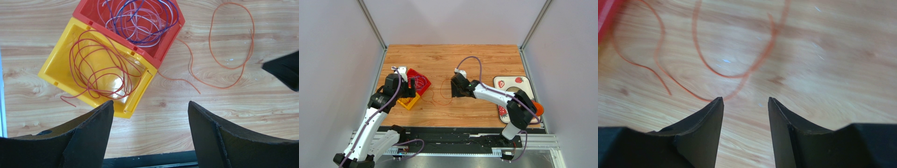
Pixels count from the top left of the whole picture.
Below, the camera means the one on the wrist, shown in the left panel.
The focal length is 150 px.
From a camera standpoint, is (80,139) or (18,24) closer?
(80,139)

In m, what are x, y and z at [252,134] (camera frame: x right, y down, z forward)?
(0.048, 0.024, 0.072)

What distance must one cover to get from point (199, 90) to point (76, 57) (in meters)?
0.288

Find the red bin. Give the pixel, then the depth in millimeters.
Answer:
[170,44], 319 millimeters

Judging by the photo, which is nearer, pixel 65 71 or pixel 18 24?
pixel 65 71

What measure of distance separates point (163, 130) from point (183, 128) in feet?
0.163

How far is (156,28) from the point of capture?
1.142 ft

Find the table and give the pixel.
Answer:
[218, 102]

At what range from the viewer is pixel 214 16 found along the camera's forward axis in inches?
14.18

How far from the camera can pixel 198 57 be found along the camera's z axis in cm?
35.9

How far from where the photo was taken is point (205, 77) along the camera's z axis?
0.361m

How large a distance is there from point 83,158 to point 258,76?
42.2 centimetres

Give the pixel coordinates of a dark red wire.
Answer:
(118,67)

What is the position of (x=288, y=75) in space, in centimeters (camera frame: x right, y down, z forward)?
(22.7, -1.7, 25.0)

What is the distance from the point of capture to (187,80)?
1.173ft

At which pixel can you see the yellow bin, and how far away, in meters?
(52, 59), 0.260 meters

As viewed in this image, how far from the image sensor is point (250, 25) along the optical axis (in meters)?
0.367

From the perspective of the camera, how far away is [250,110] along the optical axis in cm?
37.1

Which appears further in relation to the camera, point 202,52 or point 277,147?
point 202,52

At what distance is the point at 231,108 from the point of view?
367 mm

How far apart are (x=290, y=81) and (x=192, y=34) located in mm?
207
